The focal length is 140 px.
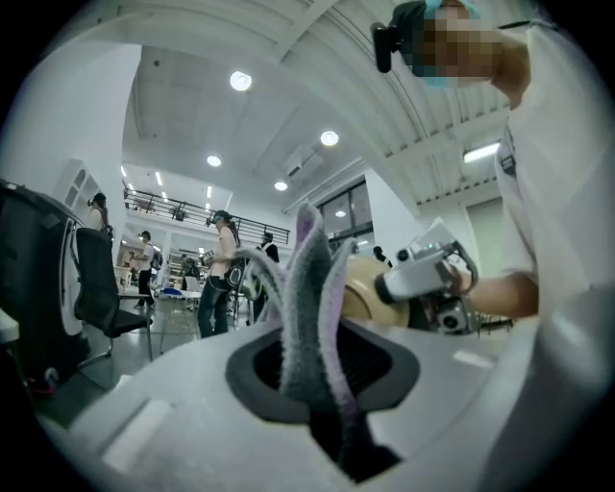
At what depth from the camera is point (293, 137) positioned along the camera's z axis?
14.955 ft

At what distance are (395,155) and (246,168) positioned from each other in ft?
20.286

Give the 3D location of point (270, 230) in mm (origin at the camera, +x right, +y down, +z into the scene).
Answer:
(-2214, -674, 6904)

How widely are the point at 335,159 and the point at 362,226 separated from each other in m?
2.989

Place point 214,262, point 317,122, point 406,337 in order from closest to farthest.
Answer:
point 406,337
point 214,262
point 317,122

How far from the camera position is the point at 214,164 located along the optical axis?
4508mm

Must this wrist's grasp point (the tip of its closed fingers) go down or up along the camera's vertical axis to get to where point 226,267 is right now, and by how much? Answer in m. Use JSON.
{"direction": "down", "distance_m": 0.170}

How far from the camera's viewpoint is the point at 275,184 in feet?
19.991

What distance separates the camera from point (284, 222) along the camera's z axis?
7528 mm

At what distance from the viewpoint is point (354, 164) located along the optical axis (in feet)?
15.631

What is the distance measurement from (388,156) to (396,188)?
63.9 cm

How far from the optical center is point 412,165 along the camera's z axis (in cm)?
206.6

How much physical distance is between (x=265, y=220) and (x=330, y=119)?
243.67 inches

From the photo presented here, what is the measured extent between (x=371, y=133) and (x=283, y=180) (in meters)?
5.640

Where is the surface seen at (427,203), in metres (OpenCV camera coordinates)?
(2.842, -1.040, 3.109)

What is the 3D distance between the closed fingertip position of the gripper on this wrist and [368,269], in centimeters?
5.3

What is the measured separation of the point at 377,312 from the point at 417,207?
3.984m

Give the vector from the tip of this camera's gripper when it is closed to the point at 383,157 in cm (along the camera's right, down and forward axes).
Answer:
(99.4, -133.5, 173.0)

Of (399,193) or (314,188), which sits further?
(314,188)

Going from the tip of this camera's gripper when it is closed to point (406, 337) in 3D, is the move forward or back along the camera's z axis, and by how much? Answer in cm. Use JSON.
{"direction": "back", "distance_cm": 5.2}

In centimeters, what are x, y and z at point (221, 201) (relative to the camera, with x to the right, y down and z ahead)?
(-464.9, -210.5, 628.0)

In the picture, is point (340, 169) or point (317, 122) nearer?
point (317, 122)

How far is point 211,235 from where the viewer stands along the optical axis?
5.030 metres

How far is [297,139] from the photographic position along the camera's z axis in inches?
182.53

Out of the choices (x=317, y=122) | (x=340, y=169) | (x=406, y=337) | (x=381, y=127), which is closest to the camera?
(x=406, y=337)

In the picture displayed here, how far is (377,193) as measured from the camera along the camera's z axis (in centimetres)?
430.4

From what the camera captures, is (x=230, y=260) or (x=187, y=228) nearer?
(x=230, y=260)
